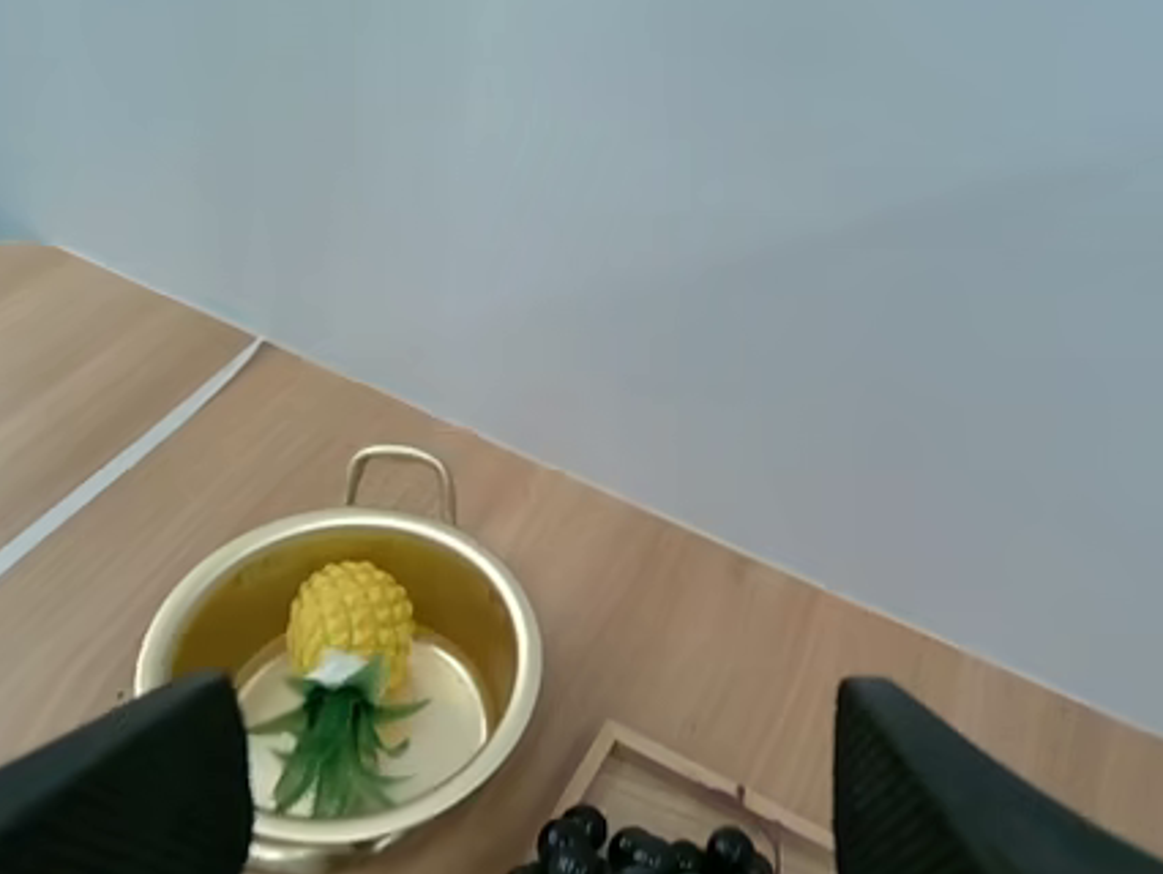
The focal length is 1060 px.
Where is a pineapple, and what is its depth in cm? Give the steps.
Pixel: (353, 618)
Opposite edges: (311, 797), (383, 571)
Size in pixels = √((383 - 311)² + (797 - 571)²) = 237 px
Physical size ≈ 10.6 cm
Distance from the camera = focal length × physical size / size in pixels = 1060 × 10.6 / 237 = 47.4 cm
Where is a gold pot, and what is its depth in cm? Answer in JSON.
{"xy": [225, 615], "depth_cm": 48.4}
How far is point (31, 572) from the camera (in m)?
0.539
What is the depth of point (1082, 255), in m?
0.417
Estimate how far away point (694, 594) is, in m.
0.590
